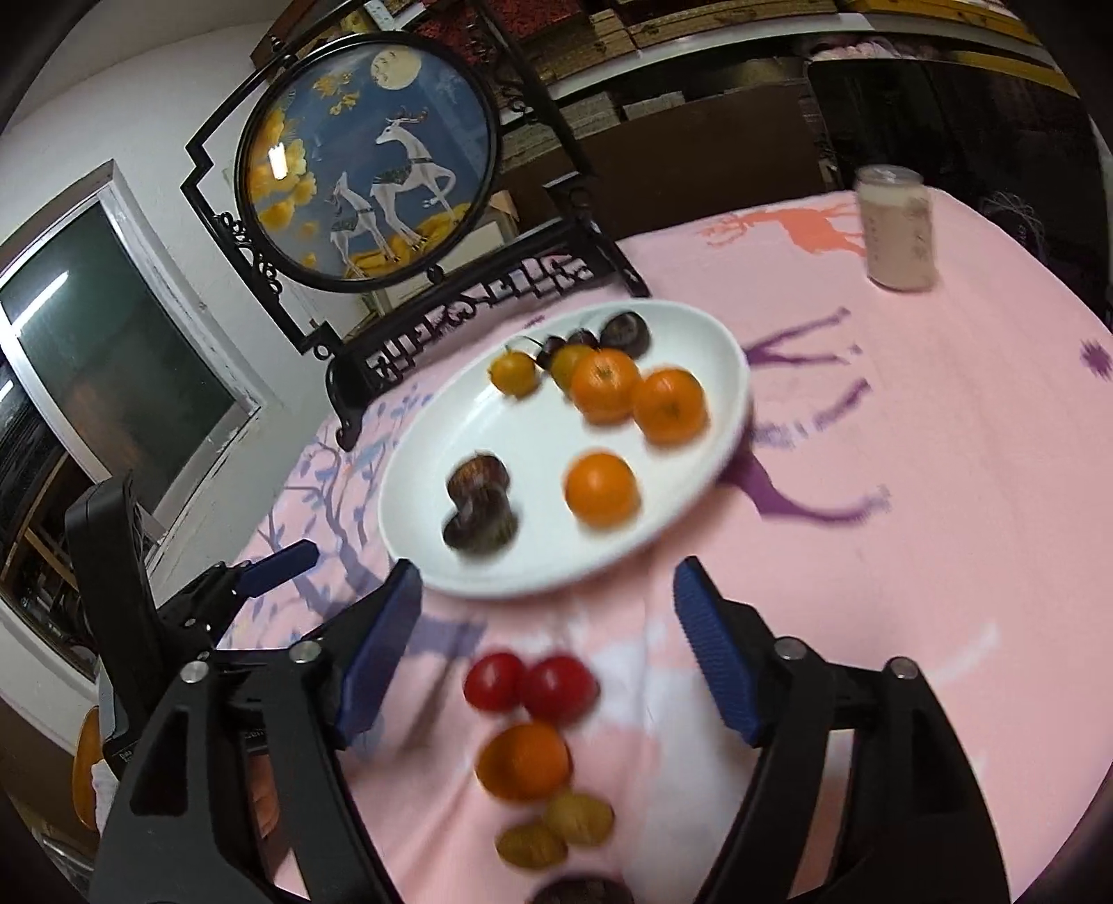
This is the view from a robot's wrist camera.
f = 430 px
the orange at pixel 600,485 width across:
3.5 cm
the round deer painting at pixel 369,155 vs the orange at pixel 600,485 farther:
The round deer painting
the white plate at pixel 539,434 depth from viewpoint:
30.0 cm
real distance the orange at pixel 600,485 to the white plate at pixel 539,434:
11.0 cm
